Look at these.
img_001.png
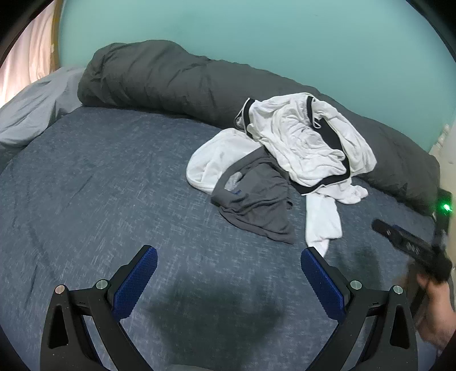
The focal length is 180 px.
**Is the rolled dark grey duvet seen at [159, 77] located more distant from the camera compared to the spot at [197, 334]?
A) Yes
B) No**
A) Yes

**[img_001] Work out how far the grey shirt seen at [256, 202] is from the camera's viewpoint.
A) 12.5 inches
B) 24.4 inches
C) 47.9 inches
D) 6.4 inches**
A) 12.5 inches

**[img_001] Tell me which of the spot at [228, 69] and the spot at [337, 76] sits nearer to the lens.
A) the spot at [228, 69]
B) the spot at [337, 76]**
A) the spot at [228, 69]

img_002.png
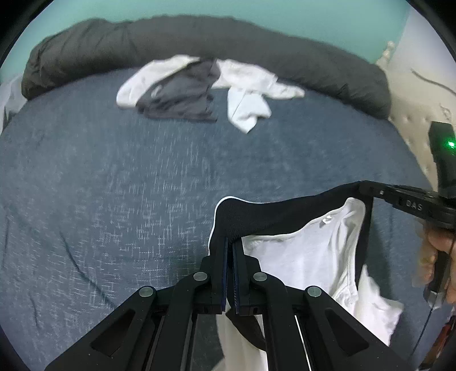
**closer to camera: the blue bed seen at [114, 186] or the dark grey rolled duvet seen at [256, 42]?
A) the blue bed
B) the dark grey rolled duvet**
A) the blue bed

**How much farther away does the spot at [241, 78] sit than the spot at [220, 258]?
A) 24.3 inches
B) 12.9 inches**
B) 12.9 inches

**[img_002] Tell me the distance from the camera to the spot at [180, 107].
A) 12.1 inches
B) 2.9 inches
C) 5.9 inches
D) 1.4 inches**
A) 12.1 inches

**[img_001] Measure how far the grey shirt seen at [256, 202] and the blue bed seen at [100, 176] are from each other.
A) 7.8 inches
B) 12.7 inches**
B) 12.7 inches

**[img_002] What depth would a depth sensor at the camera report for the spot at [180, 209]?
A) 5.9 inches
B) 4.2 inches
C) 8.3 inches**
C) 8.3 inches

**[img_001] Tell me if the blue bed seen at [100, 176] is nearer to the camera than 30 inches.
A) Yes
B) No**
A) Yes

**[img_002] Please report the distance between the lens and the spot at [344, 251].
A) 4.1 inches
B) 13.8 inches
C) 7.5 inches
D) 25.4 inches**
C) 7.5 inches

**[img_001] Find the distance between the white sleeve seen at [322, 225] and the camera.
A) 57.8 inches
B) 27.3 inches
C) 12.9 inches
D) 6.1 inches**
C) 12.9 inches

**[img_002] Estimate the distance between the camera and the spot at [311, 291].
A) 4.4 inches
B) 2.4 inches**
B) 2.4 inches

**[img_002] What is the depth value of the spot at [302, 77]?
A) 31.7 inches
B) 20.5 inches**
B) 20.5 inches

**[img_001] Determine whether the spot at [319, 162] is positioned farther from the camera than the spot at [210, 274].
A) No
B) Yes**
B) Yes

